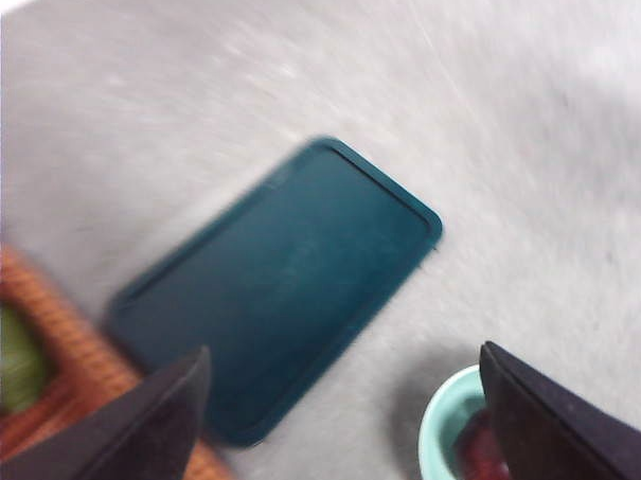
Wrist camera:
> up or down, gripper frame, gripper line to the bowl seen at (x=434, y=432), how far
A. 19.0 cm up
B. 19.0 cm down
B.
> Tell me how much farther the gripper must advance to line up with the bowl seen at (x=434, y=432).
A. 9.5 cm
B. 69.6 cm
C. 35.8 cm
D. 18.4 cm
D.
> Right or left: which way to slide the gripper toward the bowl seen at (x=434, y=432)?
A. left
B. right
B.
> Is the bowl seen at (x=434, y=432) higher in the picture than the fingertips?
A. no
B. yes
A.
